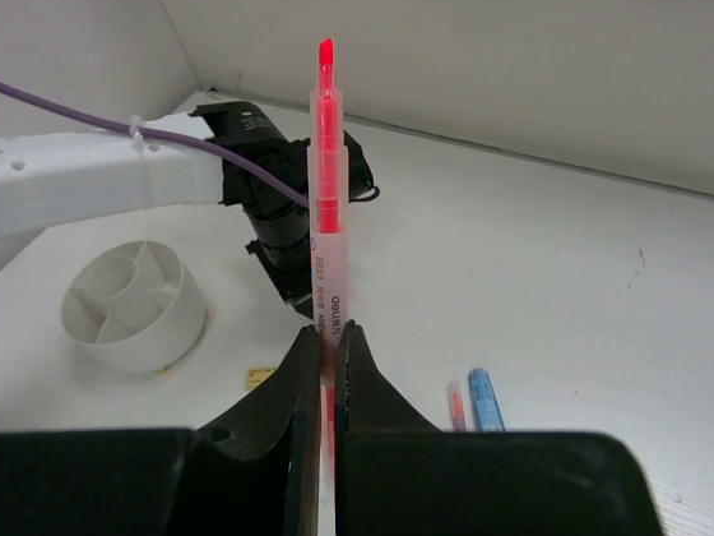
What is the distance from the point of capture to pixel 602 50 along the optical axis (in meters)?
0.594

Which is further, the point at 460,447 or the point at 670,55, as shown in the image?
the point at 670,55

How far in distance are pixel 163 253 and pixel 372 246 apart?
0.872 feet

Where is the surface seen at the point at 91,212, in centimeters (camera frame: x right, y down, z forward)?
(-19.0, -4.0, 35.7)

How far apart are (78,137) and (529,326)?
0.478m

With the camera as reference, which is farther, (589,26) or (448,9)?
(448,9)

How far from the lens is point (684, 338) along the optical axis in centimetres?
53.6

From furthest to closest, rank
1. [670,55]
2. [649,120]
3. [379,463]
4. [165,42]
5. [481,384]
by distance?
[165,42] > [649,120] > [670,55] > [481,384] > [379,463]

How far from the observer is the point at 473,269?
63.2 cm

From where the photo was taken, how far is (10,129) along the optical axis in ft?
2.447

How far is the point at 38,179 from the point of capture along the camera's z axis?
1.060 feet

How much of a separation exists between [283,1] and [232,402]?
1.967 ft

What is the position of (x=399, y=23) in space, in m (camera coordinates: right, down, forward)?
(0.059, -0.341, 0.702)

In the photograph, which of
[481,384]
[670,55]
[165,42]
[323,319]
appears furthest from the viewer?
[165,42]

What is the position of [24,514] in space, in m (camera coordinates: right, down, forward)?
(-0.021, 0.015, 0.031)

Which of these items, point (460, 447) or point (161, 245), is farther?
point (161, 245)

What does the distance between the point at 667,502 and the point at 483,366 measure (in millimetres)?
201

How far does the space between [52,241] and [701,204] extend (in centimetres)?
93.2

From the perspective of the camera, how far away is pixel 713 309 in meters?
0.552

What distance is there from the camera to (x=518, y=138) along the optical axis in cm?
74.6

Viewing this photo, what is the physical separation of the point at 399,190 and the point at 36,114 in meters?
0.575

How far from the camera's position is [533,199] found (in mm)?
688

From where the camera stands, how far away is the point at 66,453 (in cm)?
3.3
